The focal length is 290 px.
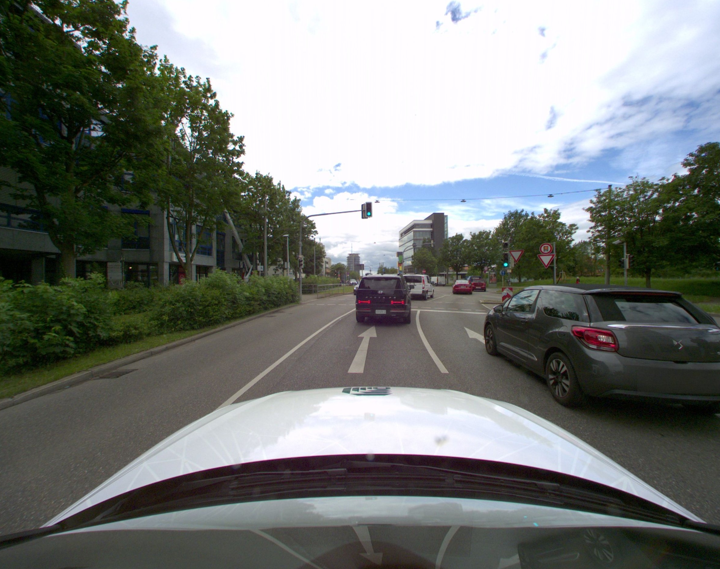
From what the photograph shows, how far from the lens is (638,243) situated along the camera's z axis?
26029 millimetres

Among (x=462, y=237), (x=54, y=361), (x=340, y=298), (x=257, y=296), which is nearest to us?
(x=54, y=361)

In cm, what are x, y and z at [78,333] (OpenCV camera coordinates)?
(-588, 101, 622)

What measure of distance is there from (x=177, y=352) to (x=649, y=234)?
33713 millimetres

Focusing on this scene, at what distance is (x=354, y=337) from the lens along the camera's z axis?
7908 millimetres

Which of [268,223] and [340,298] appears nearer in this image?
[340,298]

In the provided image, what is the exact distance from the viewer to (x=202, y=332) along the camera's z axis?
29.4 ft

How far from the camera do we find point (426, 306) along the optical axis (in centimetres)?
1657

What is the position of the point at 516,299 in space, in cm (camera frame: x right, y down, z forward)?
(269, 26, 508)

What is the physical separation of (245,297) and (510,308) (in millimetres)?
10344

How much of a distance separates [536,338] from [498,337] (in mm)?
1469

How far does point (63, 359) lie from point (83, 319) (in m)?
0.79

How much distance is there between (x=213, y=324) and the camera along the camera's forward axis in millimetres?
10207

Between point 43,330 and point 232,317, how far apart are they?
19.6 ft

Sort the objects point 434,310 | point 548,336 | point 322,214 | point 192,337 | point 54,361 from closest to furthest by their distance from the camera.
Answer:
point 548,336, point 54,361, point 192,337, point 434,310, point 322,214

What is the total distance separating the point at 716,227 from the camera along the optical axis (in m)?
22.5

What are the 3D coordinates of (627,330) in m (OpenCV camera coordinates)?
(2.67, 0.45, 2.95)

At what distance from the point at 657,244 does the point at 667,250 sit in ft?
9.00

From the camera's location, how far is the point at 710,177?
2280 centimetres

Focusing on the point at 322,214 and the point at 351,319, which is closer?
the point at 351,319

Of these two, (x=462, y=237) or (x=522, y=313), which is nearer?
(x=522, y=313)

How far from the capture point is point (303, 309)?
15.3m

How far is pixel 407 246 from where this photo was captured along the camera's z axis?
38938mm
